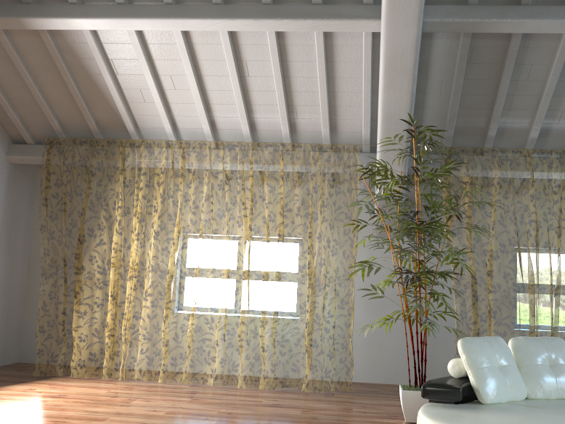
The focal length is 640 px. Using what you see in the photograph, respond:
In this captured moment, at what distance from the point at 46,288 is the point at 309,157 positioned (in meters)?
7.73

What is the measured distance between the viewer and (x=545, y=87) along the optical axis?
232 inches

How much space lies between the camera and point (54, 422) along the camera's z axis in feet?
15.9

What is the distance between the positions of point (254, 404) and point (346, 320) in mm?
7737

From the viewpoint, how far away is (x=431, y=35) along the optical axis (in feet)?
18.3

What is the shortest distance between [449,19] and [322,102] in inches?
65.0

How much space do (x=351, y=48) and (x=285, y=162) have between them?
859cm

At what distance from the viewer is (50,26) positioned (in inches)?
223

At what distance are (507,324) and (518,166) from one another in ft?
9.62

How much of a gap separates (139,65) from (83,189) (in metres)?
11.3

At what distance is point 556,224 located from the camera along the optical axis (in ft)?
37.8

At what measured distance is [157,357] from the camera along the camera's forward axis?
15193 millimetres

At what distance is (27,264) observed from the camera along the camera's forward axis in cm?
802

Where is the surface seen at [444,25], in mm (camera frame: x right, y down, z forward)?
(1317, -1519, 5161)

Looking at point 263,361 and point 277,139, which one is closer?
point 277,139

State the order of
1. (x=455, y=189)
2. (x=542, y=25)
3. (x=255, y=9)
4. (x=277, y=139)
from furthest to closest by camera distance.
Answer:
(x=455, y=189) → (x=277, y=139) → (x=255, y=9) → (x=542, y=25)

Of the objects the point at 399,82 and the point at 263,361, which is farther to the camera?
the point at 263,361

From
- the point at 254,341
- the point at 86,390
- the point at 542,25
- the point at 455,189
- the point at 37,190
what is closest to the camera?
the point at 542,25

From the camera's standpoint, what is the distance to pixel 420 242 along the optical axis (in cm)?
526

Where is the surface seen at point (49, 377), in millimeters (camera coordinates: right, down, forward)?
(-2412, 1721, 6860)

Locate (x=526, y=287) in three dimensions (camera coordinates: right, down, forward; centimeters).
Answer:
(451, 139, 1174)

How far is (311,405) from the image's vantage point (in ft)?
19.2

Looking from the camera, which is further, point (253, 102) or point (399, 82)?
point (253, 102)
